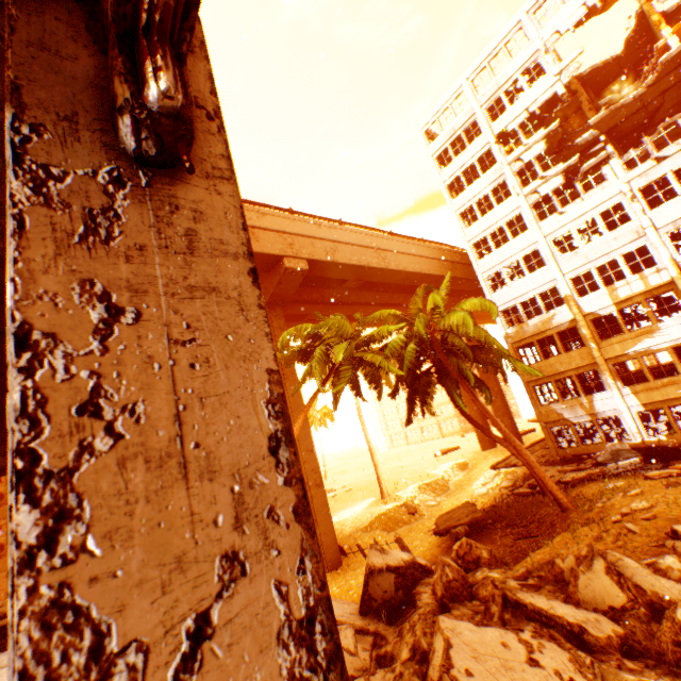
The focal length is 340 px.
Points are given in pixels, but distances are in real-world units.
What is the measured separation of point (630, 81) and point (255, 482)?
142 ft

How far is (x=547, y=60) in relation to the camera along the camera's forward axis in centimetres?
2281

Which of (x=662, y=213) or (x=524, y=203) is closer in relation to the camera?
(x=662, y=213)

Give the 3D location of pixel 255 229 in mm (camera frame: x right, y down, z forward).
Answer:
(-4837, -6358, 19469)

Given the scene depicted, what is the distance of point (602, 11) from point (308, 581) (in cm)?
3537

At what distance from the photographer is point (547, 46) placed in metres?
23.0

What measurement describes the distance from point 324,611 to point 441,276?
31.3m

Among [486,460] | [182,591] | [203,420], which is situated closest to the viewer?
[182,591]

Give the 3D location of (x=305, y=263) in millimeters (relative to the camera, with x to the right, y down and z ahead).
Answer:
(-2163, -4825, 21297)

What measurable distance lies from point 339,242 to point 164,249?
23.2 meters

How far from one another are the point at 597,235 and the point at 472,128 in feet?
44.3

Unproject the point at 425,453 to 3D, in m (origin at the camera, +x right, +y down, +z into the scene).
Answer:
(14.08, 18.86, 56.66)

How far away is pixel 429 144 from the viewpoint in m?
30.8

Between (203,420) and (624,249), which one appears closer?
(203,420)

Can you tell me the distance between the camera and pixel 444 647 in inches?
173

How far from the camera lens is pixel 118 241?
35.3 inches

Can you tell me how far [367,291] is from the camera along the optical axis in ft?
95.5

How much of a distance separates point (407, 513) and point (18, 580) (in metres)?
26.2

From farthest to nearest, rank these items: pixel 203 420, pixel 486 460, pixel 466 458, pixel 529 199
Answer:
pixel 466 458
pixel 486 460
pixel 529 199
pixel 203 420

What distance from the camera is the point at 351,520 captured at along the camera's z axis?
2378 cm

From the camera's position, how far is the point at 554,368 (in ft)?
76.8

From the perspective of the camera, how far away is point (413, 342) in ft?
59.1

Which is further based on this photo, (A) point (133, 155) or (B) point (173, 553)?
(A) point (133, 155)
